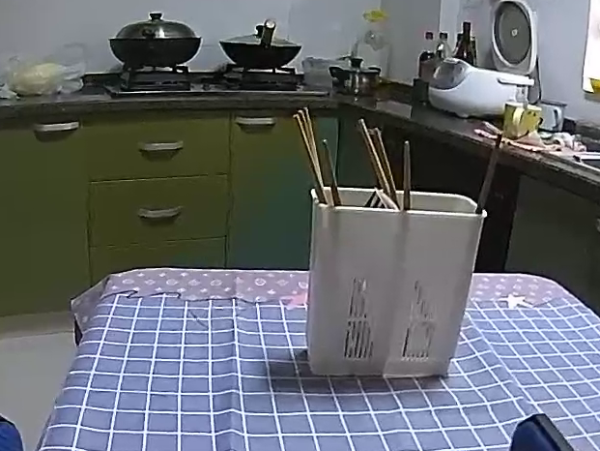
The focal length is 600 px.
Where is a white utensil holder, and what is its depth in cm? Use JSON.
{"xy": [390, 276], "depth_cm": 49.3}
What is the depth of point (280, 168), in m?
2.045
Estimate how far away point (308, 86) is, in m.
2.249
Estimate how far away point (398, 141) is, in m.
1.727
